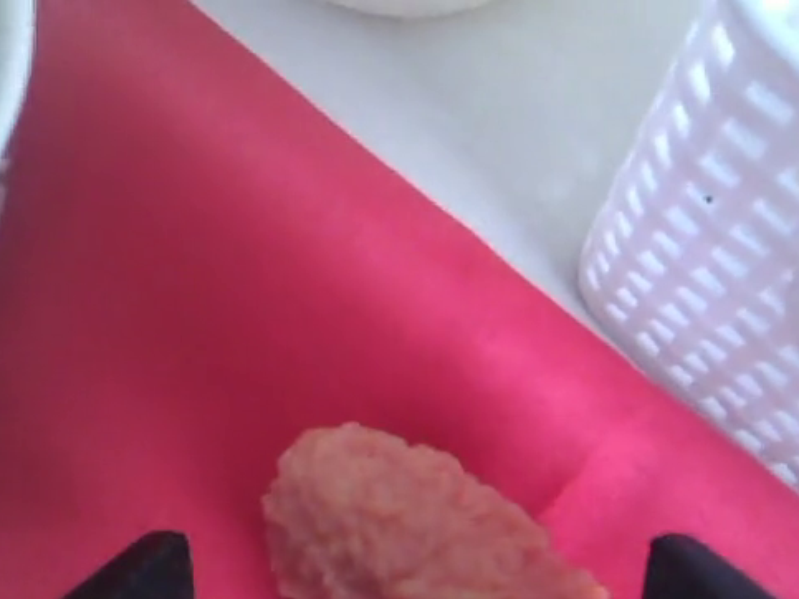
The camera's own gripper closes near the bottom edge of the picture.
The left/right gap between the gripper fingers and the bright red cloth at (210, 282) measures 4.0 centimeters to the left.
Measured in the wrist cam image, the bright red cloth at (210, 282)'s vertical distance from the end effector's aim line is 3.3 centimeters up.
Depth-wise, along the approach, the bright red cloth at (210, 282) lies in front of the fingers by 5.4 centimeters.
